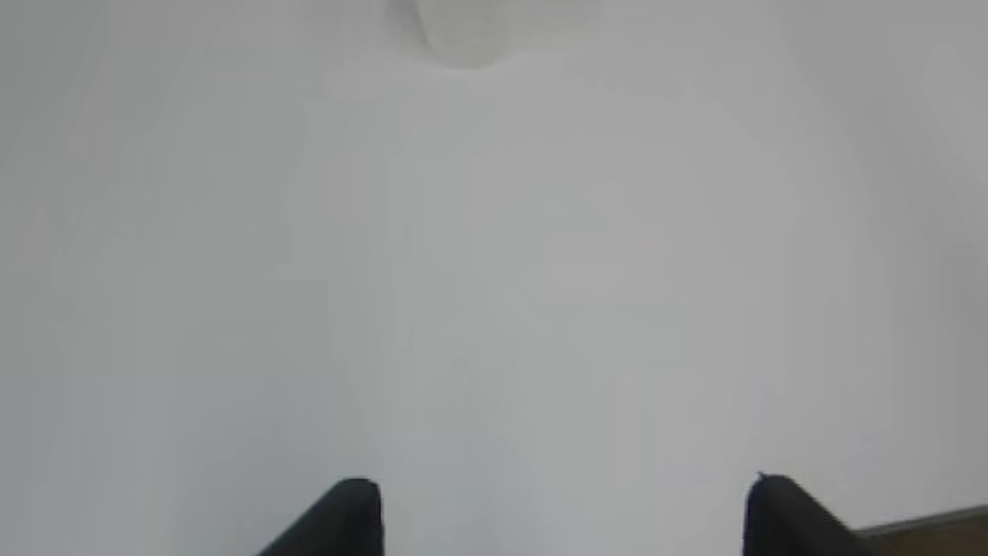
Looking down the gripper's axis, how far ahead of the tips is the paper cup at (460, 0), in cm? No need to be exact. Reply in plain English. The fingertips would come level with the paper cup at (460, 0) after a forward move of 40 centimetres.
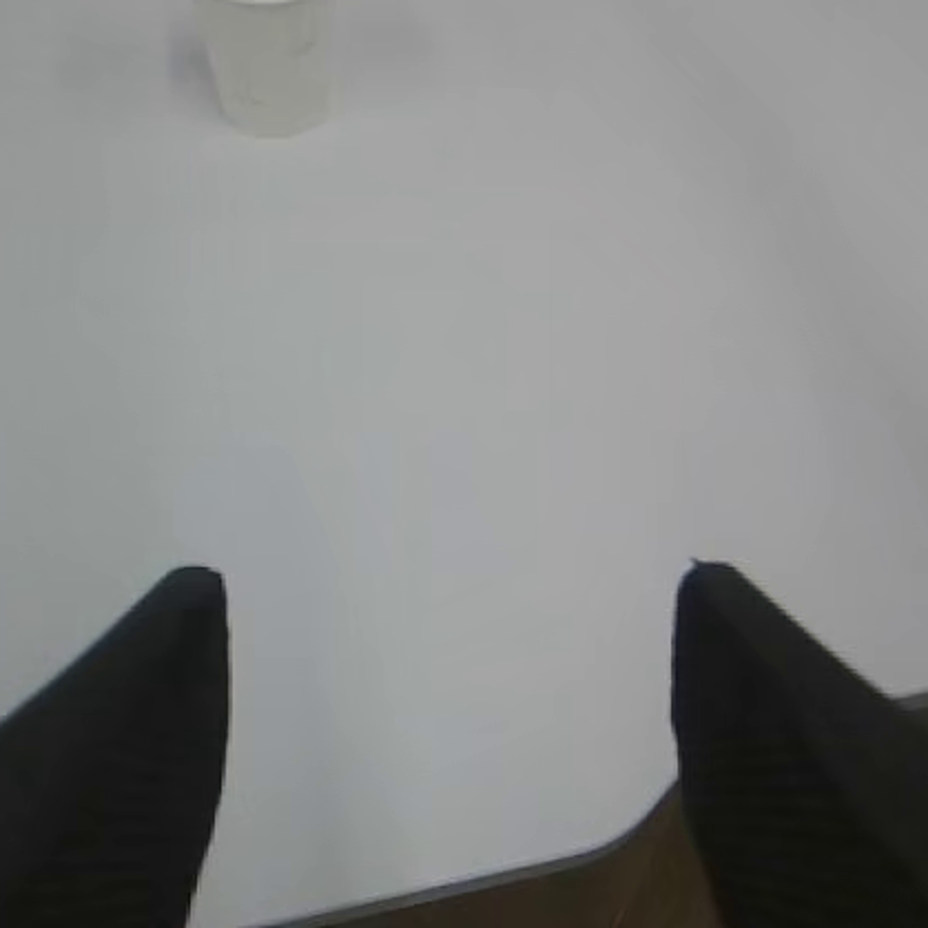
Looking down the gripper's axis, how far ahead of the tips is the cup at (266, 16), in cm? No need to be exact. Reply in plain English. The fingertips would come level with the cup at (266, 16) after a forward move of 39 centimetres.
